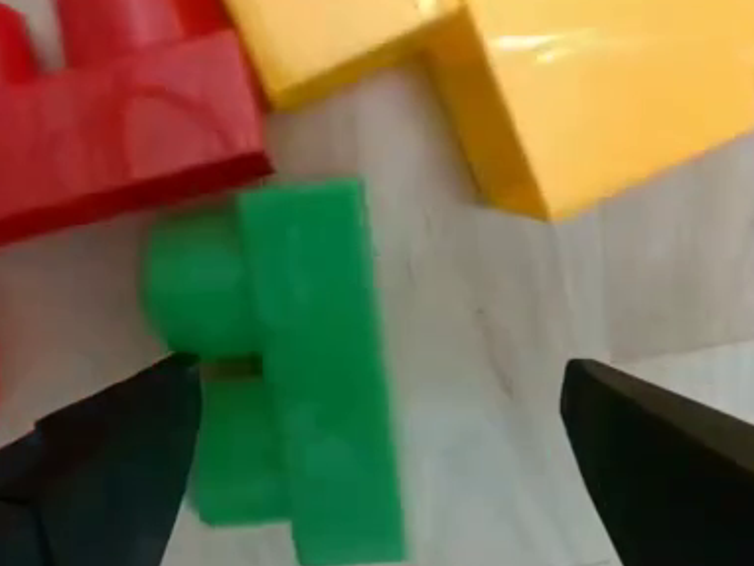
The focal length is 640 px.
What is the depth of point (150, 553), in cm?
8.5
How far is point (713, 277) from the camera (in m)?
0.138
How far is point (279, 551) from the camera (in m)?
0.140
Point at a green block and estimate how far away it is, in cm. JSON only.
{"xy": [257, 286], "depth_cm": 10.0}
